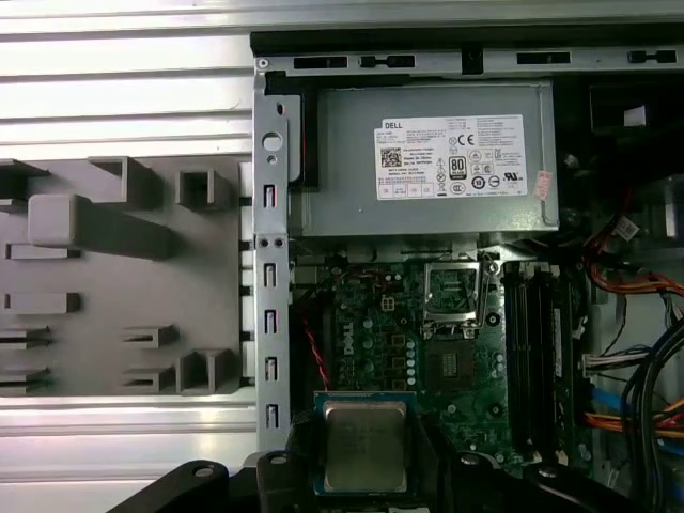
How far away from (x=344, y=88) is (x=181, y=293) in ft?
0.776

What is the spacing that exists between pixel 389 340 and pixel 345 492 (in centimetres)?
20.7

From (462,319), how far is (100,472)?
0.338 meters

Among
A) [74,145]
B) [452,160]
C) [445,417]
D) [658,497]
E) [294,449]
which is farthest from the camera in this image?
[74,145]

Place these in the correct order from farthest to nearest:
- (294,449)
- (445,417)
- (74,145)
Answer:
(74,145)
(445,417)
(294,449)

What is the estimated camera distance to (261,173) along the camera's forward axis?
0.668ft

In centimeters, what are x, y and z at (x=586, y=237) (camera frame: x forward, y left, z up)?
(34.2, -19.9, 1.9)

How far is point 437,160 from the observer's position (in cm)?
21.8

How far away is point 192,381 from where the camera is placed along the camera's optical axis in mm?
337

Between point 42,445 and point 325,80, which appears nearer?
point 325,80

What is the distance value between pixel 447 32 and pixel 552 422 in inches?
11.93

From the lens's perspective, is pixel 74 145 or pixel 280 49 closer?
pixel 280 49

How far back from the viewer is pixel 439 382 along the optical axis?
0.351 metres

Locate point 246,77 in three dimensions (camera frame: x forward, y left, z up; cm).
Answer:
(38.3, 8.8, 16.8)

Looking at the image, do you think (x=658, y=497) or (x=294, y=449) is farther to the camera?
(x=658, y=497)

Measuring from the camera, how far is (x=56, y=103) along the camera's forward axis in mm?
385

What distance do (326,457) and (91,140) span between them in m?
0.370

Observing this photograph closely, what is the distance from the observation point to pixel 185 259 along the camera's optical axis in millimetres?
369

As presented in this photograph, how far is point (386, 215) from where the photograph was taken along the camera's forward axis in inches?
8.55

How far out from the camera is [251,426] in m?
0.366

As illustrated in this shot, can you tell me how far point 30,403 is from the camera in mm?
370

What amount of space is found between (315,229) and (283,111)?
6.0 centimetres

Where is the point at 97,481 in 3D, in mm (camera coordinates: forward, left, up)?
(362, 212, -191)
